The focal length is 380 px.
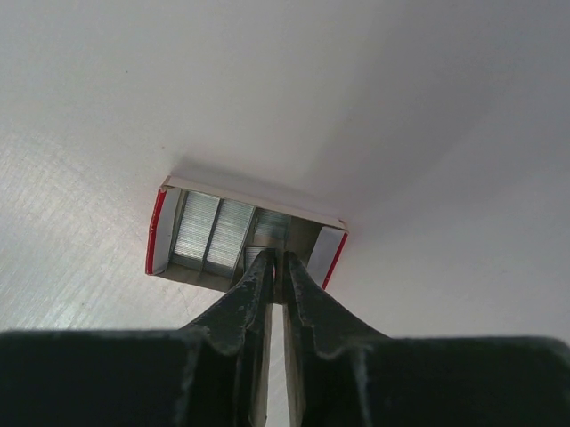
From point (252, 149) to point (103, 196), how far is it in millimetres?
58

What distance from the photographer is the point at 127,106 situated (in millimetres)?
128

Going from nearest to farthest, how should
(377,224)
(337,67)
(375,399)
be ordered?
1. (375,399)
2. (337,67)
3. (377,224)

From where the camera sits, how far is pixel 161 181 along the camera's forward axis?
13.9 cm

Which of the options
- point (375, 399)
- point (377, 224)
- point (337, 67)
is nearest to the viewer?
point (375, 399)

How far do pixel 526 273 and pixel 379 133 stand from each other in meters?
0.090

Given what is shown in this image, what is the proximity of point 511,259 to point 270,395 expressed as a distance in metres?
0.126

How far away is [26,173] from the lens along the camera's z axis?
0.137 m

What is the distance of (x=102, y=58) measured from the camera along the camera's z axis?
122mm

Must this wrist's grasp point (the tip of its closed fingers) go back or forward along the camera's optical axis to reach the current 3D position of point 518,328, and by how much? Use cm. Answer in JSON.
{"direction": "forward", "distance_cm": 2.3}

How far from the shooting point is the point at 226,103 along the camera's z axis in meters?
0.129

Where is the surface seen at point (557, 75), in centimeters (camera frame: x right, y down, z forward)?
(9.1, -4.6, 12.8)

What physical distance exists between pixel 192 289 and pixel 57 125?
7.9 centimetres

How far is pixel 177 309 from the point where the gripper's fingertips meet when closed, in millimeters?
51

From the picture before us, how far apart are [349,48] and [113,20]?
7.5cm

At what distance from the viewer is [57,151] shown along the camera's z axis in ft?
0.440

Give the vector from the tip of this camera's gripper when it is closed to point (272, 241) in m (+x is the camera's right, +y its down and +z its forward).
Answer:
(-0.001, -0.006, 0.001)

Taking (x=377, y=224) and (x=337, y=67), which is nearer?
(x=337, y=67)

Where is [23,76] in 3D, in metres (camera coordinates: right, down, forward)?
(-0.086, -0.045, 0.124)

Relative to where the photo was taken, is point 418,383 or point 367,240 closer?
point 418,383

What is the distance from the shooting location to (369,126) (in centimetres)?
13.3

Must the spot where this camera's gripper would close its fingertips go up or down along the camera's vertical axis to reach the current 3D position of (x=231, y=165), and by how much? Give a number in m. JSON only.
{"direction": "up", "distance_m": 0.035}

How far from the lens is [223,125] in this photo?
132 millimetres

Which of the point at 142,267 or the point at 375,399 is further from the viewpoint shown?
the point at 142,267

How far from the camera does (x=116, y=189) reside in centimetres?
14.0

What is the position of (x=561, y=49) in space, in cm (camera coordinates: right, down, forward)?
(9.0, -5.4, 12.5)

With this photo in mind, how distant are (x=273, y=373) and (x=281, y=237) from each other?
74 millimetres
